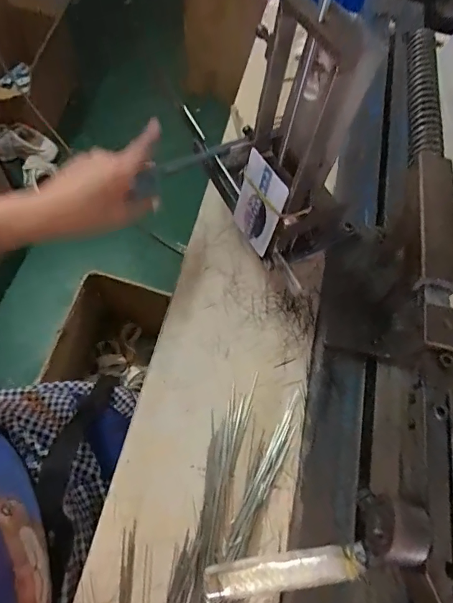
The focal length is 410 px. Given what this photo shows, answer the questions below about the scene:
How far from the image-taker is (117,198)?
392 millimetres

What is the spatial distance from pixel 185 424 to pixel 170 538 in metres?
0.093

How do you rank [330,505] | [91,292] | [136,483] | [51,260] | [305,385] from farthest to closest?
[51,260] → [91,292] → [305,385] → [136,483] → [330,505]

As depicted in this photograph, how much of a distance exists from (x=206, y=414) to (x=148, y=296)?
0.627 metres

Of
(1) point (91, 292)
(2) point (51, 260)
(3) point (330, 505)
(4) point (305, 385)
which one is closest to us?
(3) point (330, 505)

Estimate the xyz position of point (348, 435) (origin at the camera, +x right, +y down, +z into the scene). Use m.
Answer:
(0.107, 0.117, 0.359)

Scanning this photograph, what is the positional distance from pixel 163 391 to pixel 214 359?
61 millimetres

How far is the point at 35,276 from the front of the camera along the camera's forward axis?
3.807 ft

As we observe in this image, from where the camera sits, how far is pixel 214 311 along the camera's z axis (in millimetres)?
444

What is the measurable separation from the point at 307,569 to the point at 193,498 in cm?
15.1

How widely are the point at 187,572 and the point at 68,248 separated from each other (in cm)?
95.9

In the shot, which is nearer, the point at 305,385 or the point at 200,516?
the point at 200,516

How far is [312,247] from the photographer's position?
0.402 metres

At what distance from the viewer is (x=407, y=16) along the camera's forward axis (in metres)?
0.619

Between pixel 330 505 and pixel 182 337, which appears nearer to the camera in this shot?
pixel 330 505

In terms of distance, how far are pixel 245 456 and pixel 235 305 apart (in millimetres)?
156

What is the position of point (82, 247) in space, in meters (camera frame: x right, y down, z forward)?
(-0.398, -0.149, 1.132)

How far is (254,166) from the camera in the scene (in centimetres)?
34.4

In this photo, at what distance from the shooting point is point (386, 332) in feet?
1.255

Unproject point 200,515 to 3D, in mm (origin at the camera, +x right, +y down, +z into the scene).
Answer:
(-22, 185, 354)

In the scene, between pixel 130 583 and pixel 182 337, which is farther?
pixel 182 337

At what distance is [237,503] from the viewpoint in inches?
14.20

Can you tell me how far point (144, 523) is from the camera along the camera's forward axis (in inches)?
13.83
